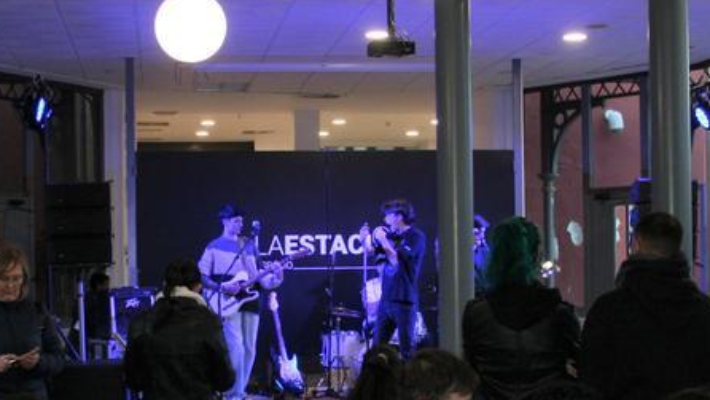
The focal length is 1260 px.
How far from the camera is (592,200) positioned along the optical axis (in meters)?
17.0

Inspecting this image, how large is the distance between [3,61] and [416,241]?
5.59m

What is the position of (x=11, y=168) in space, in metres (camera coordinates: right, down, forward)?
(-4.24, -0.40, 15.46)

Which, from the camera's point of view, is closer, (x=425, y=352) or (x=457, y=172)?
(x=425, y=352)

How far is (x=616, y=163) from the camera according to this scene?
1688 cm

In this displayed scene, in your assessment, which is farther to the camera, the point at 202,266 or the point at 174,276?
the point at 202,266

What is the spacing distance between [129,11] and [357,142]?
14421mm

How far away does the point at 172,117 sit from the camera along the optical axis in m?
20.5

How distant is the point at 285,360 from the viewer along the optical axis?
12884 mm

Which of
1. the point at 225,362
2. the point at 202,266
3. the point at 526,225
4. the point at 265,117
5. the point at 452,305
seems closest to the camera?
the point at 526,225

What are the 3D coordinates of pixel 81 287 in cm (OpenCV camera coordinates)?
(-242, 77, 1105)

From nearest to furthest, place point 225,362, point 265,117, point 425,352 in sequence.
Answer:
point 425,352 → point 225,362 → point 265,117

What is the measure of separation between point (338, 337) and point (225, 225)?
6.07 feet

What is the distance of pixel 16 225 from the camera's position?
1527 centimetres

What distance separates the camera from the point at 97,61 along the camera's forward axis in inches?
569

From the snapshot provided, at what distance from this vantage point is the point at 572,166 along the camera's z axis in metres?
17.2

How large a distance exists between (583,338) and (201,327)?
6.36 ft

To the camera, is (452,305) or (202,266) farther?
(202,266)

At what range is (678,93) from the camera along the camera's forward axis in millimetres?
6688

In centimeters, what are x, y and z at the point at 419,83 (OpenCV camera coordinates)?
(84, -151, 1661)

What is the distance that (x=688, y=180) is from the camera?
21.9ft

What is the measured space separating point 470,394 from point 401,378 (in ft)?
0.63

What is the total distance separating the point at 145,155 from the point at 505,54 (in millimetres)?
4258
